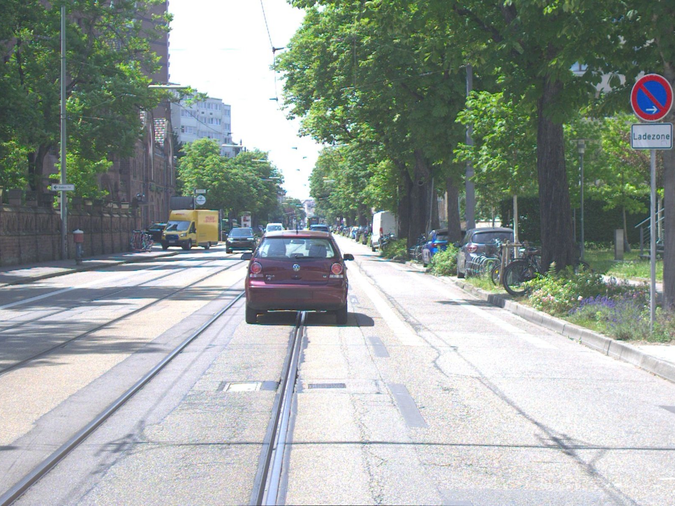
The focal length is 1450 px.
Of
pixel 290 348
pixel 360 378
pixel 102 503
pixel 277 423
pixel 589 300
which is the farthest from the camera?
pixel 589 300

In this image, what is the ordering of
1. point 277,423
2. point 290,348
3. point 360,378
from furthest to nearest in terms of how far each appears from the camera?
1. point 290,348
2. point 360,378
3. point 277,423

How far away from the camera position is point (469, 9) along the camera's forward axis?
28.5m

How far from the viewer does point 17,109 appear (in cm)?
5601

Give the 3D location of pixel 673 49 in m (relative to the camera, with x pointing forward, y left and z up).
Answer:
(19.29, -4.49, 2.70)

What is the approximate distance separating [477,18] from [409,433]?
62.1ft

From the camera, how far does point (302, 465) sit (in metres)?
9.18

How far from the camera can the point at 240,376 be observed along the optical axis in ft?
47.8

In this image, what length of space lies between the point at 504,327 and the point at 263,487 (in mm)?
14144

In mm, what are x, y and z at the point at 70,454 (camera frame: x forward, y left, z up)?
(9759, 1803, -1352)

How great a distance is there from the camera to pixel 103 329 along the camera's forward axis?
70.4 ft

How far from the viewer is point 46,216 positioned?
57.4m

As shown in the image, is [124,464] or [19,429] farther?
[19,429]

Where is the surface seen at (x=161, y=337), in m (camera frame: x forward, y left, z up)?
(19.47, 2.37, -1.13)

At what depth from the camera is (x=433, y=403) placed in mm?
12571

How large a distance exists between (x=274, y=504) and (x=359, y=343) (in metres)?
10.5

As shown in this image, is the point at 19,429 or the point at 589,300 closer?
the point at 19,429

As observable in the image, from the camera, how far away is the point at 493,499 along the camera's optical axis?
8177mm

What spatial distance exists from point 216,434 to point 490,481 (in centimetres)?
251

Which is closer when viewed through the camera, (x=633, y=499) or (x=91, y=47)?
(x=633, y=499)

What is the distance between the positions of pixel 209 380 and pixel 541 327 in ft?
31.2

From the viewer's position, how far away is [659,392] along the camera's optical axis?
545 inches

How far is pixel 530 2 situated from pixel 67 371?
11.0 m
